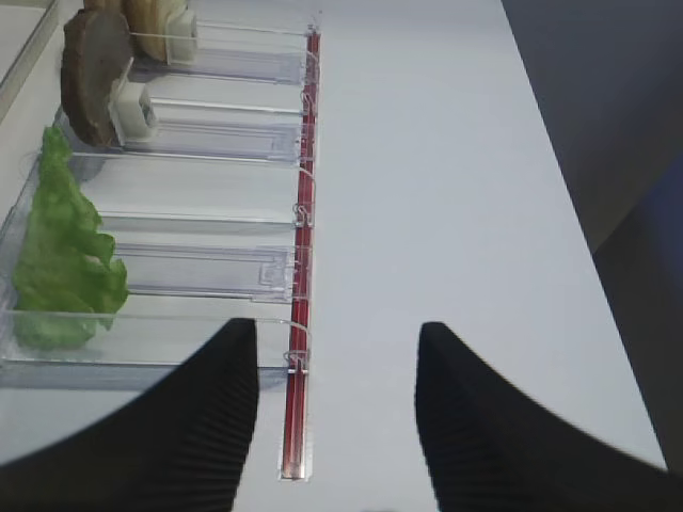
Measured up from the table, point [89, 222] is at 8.6 cm.
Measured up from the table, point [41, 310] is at 2.9 cm.
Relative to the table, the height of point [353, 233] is 0.0 cm.
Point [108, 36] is 8.0 cm above the table.
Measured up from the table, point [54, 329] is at 2.1 cm.
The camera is 28.2 cm above the table.
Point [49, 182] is 8.8 cm above the table.
